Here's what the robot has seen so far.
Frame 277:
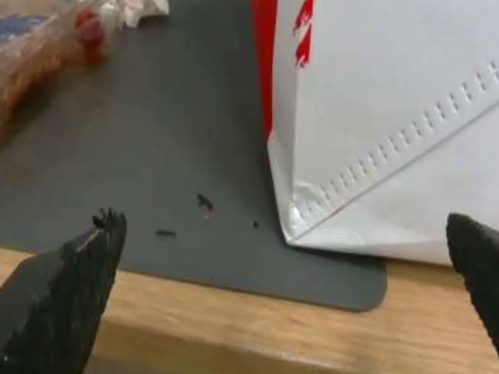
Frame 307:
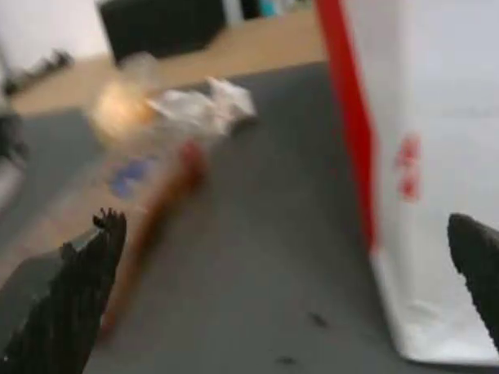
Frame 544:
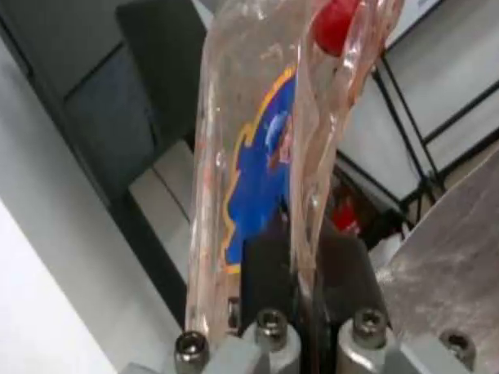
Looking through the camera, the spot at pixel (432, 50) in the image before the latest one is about 14.6 centimetres away.
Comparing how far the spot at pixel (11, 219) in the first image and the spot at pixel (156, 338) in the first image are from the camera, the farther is the spot at pixel (11, 219) in the first image.
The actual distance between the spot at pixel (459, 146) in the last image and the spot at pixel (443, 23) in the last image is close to 61.1 centimetres.
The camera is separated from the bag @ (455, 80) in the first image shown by 14.7 centimetres.
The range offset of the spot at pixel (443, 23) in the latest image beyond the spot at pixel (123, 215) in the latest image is 170.6 centimetres.
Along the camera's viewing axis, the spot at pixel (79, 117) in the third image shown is 74.5 centimetres out.
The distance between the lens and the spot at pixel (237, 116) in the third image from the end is 28.2 centimetres.
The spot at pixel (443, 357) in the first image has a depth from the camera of 16.0 centimetres.
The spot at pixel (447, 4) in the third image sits 245.9 centimetres from the camera.
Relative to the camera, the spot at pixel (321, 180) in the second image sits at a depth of 32.3 centimetres.
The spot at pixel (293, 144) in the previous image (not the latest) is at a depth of 37.7 centimetres.
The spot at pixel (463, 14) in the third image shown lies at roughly 246.8 centimetres from the camera.
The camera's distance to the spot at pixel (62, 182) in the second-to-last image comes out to 44.0 centimetres.
